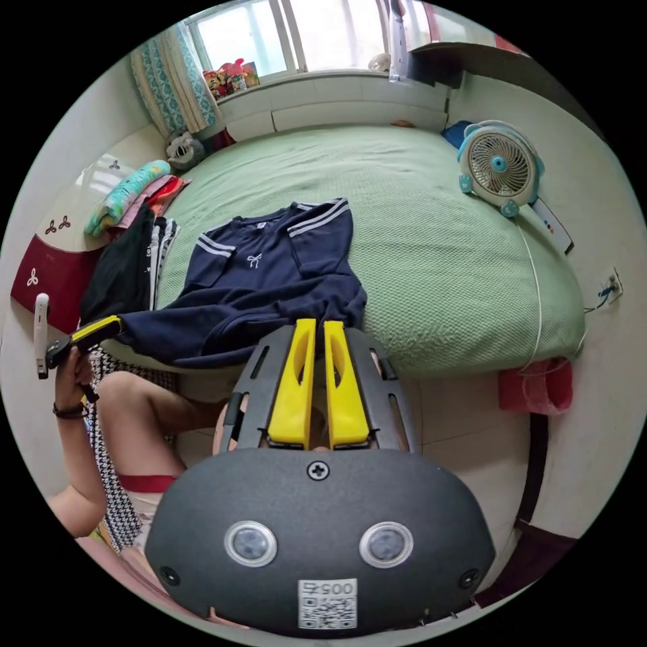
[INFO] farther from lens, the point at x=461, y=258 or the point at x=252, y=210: The point at x=252, y=210.
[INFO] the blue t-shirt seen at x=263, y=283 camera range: 40cm.
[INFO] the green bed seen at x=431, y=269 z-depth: 37cm.
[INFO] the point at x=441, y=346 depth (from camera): 33cm.
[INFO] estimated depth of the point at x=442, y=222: 40cm.
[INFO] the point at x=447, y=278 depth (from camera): 36cm.
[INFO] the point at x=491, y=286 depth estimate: 33cm.
